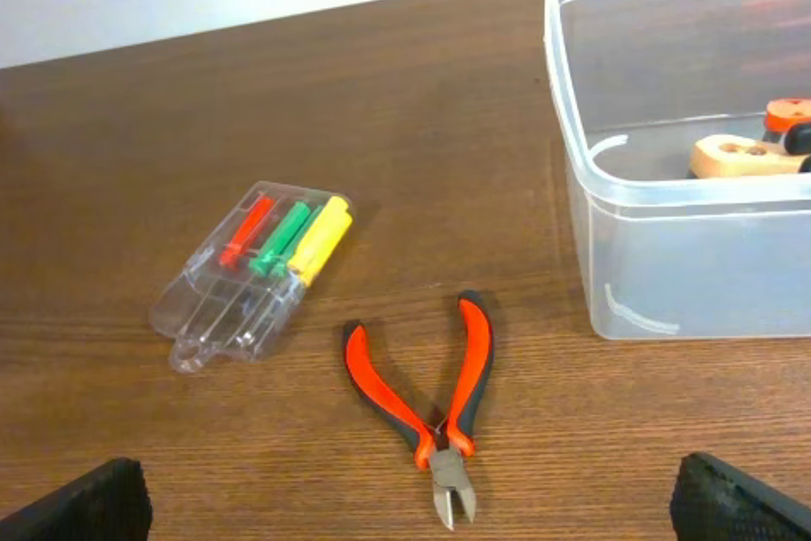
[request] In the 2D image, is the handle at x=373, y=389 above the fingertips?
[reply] Yes.
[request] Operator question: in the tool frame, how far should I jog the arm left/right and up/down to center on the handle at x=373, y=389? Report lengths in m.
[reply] 0.018 m to the left; 0.075 m down.
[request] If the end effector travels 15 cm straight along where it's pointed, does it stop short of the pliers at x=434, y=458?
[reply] No.
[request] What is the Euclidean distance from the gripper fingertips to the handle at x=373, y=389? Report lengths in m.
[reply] 0.150 m.
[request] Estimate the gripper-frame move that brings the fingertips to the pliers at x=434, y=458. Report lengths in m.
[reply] 0.009 m to the right; 0.085 m down; 0.098 m forward.
